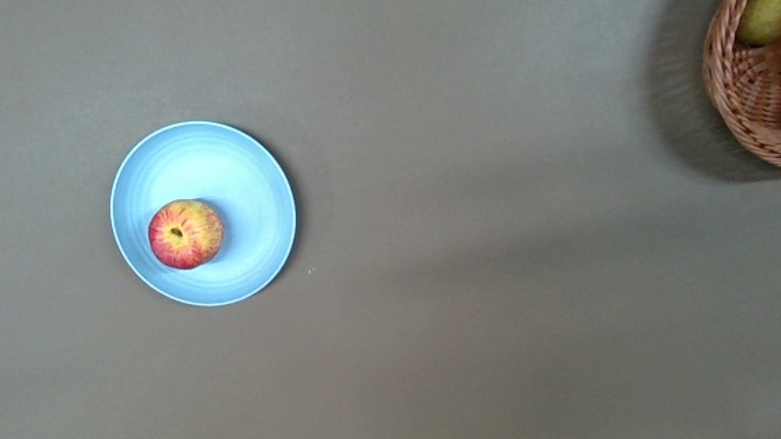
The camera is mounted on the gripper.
Q: Would someone who claims the basket near (740, 72) lies right of the image centre be mistaken?
A) no
B) yes
A: A
Q: Tapping the apple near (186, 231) on its left edge sends it which way, away from the centre or toward the centre of the image?
A) toward the centre
B) away from the centre
A: A
